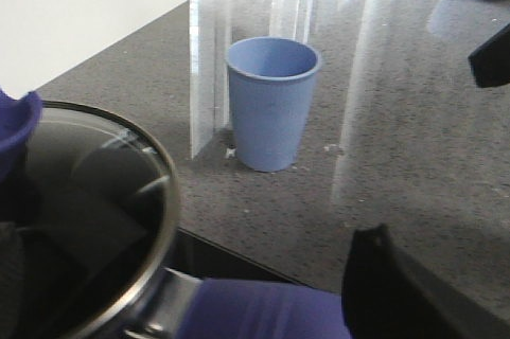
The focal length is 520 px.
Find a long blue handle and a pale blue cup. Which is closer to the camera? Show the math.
Long blue handle: at (240, 323), depth: about 18.9 cm
Pale blue cup: at (267, 120), depth: about 45.2 cm
Compare the depths: 18.9 < 45.2
Closer to the camera: long blue handle
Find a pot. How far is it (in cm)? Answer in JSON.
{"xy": [95, 315], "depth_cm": 18.7}
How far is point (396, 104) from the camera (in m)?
0.587
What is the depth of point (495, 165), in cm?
49.5
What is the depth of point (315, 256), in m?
0.403
